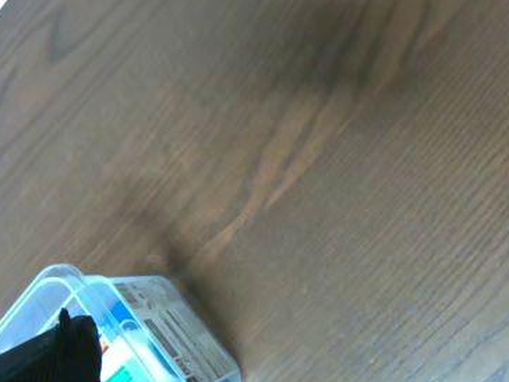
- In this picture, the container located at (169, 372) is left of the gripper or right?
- From what I can see, left.
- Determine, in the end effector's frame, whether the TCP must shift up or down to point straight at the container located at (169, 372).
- Shift down.
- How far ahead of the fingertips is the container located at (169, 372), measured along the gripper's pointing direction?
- 13.0 centimeters or so.
